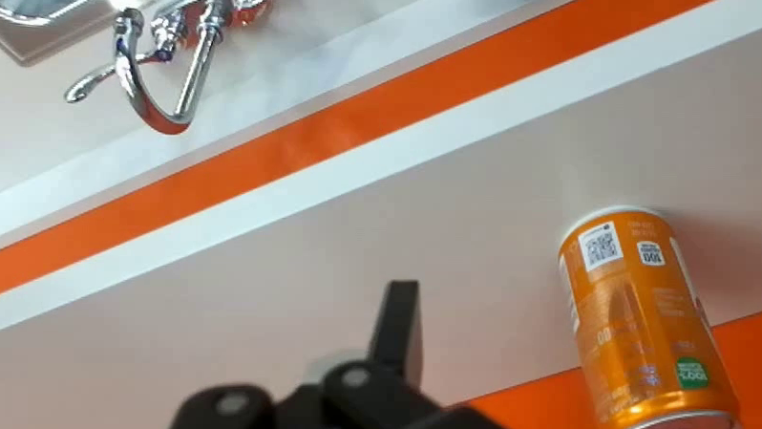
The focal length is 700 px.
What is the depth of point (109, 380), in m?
0.386
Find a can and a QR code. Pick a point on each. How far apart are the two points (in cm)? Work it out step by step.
Can: at (664, 396), depth ≈ 27.4 cm
QR code: at (600, 241), depth ≈ 31.8 cm
Gap in the image plane ≈ 6.3 cm
Depth gap = 31.8 - 27.4 = 4.4 cm
Straight-line distance = √(gap in the image plane² + depth gap²) = √(6.3² + 4.4²) = 7.7 cm
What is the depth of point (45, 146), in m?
0.885
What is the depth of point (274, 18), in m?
0.788
